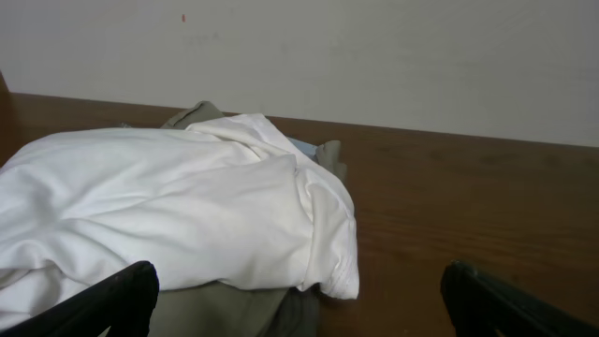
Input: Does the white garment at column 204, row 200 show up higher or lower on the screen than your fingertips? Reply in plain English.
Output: In the photo, the white garment at column 204, row 200 appears higher than the fingertips.
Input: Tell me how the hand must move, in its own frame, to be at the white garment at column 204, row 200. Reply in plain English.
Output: In the end effector's frame, the offset from the fingertips to the white garment at column 204, row 200 is 6.8 centimetres to the left, 4.2 centimetres down and 11.1 centimetres forward.
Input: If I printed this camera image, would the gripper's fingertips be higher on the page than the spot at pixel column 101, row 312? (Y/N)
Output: Y.
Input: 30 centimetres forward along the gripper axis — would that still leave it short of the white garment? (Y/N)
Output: N
